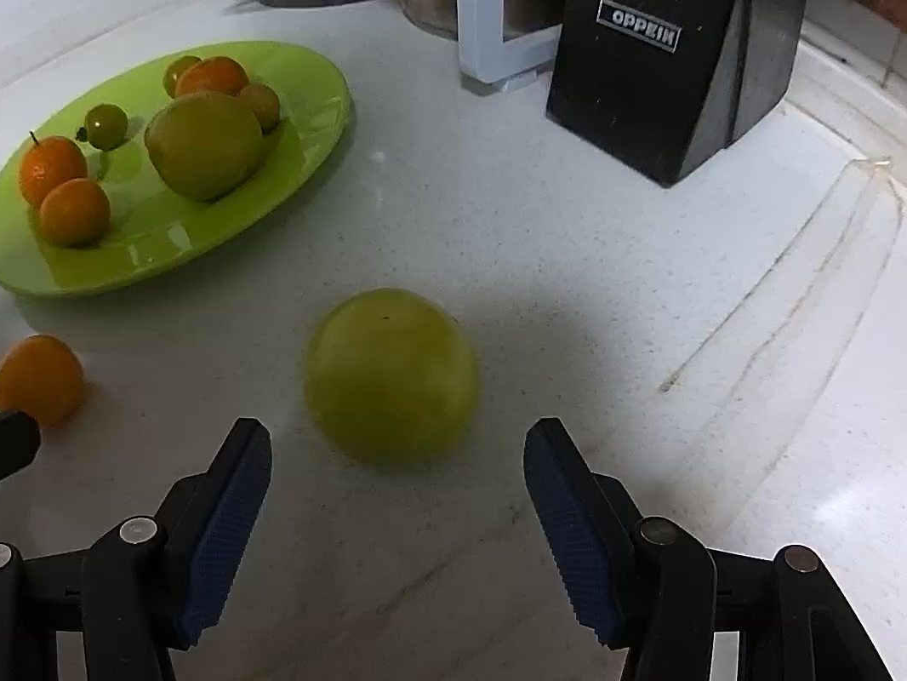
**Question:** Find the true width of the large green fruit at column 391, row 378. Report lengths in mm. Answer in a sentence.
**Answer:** That'd be about 45 mm.

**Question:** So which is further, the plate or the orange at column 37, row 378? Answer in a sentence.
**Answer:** The plate is further.

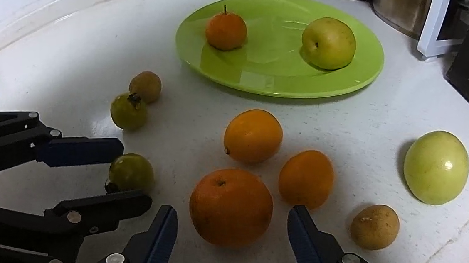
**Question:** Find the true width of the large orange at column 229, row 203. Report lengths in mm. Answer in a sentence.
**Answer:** That'd be about 40 mm.

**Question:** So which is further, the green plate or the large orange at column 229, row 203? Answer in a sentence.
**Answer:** The green plate is further.

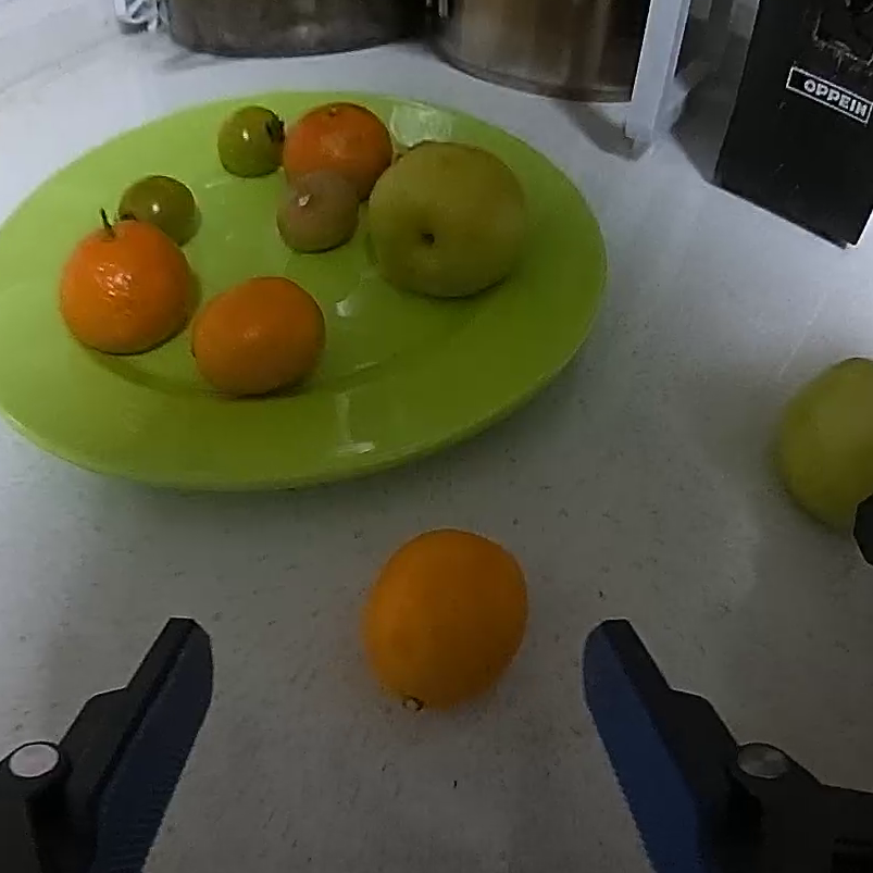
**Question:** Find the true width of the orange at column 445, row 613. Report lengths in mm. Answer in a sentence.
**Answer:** That'd be about 31 mm.

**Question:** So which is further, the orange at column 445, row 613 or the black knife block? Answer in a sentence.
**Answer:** The black knife block is further.

